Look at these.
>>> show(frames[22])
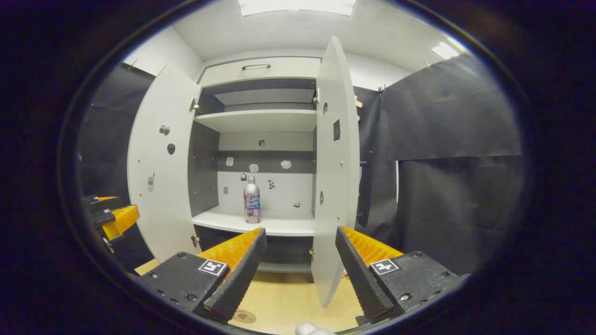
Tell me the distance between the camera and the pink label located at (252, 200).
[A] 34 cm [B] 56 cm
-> B
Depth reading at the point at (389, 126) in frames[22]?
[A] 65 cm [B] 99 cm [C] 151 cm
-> B
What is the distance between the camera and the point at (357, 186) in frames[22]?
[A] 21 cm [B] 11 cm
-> A
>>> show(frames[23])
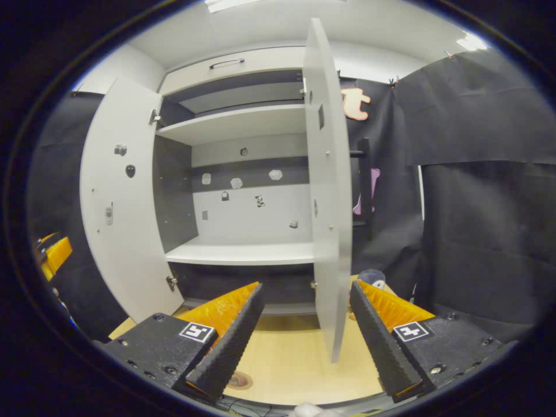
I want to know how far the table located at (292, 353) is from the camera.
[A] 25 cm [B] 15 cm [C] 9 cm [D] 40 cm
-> D
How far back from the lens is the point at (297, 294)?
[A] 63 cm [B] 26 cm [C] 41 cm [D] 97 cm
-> A
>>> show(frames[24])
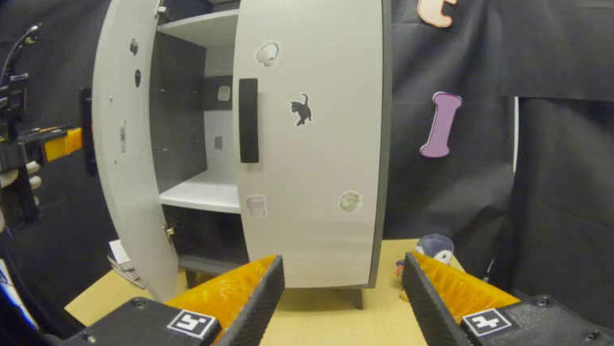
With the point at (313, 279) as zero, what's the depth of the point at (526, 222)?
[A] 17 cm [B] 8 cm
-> A
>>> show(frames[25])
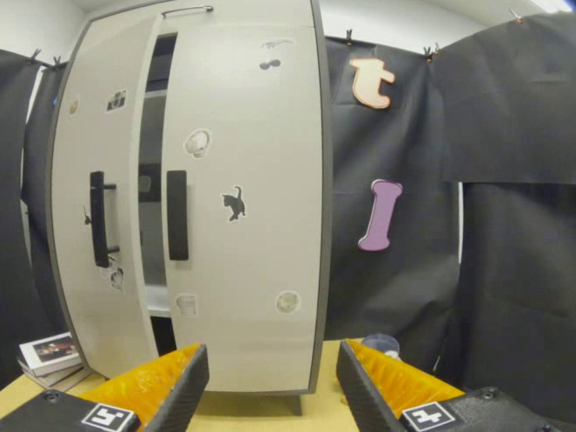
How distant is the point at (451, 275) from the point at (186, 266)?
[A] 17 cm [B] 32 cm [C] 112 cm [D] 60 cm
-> C
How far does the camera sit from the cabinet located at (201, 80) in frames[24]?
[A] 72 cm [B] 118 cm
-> A
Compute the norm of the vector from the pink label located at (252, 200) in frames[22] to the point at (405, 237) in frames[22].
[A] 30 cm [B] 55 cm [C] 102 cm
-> C
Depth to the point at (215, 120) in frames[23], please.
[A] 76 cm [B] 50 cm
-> B
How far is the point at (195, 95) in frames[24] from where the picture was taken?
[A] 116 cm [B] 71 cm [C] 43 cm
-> B
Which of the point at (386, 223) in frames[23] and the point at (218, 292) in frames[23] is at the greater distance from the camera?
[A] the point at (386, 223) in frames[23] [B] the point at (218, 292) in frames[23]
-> A
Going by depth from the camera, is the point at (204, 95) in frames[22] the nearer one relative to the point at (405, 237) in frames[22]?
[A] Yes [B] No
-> A
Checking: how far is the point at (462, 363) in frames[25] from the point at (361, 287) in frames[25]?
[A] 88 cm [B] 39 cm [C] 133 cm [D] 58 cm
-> D
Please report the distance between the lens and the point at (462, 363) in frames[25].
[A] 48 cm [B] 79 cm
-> B
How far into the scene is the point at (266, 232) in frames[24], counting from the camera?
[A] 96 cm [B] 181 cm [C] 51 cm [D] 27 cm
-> C
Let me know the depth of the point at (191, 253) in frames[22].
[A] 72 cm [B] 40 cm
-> B
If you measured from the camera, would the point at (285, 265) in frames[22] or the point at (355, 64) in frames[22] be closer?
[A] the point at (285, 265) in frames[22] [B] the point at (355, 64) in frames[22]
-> A
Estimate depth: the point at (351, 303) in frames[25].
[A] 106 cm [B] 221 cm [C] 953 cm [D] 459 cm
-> A
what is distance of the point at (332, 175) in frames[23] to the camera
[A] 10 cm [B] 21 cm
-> B
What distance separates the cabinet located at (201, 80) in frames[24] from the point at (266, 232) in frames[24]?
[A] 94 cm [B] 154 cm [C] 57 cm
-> C
